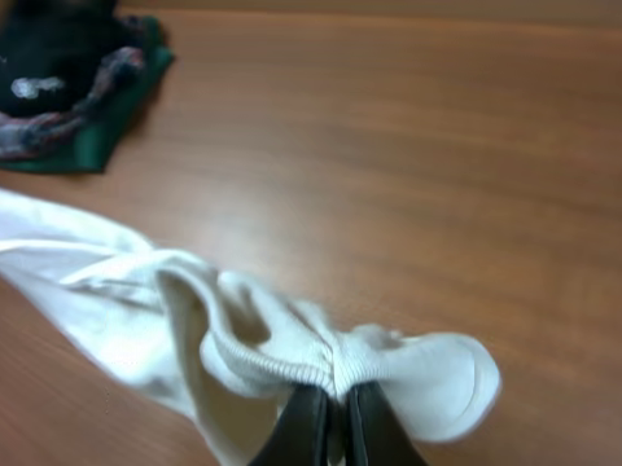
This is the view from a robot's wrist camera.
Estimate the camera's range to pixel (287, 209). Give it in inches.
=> Looks like 18.2 in.
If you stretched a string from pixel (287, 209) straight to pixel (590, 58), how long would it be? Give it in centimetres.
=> Around 36.3 cm.
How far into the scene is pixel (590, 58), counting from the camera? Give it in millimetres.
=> 421 mm, roughly.
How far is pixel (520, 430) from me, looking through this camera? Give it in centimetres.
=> About 30.7 cm from the camera.
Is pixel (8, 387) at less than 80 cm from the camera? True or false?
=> True
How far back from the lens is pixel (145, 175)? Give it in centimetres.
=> I'd say 55.1 cm.
